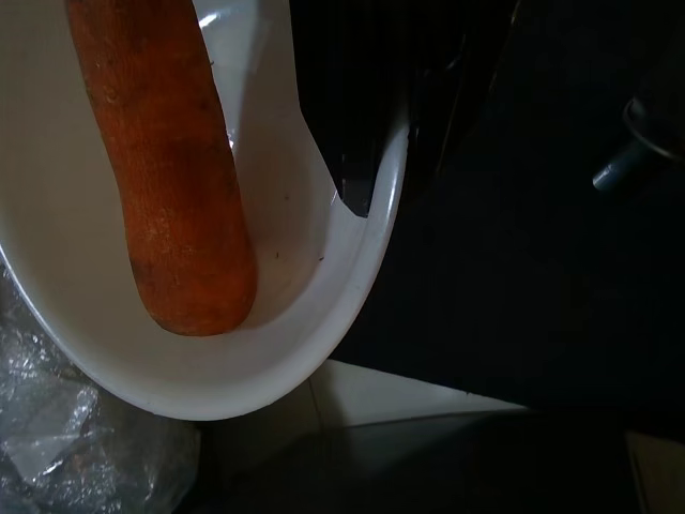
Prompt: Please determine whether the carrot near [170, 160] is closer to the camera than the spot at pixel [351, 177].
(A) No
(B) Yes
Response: A

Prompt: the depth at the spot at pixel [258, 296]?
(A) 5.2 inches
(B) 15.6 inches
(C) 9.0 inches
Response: A

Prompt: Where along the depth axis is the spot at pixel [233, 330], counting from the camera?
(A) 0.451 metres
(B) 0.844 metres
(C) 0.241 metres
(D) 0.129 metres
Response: D

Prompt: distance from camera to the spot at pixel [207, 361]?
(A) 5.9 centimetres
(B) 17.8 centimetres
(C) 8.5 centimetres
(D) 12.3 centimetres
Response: D

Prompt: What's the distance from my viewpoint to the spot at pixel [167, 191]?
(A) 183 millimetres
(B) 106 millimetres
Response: B

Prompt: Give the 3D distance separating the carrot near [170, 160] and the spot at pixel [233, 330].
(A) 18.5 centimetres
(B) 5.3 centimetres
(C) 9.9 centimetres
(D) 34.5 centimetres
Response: B

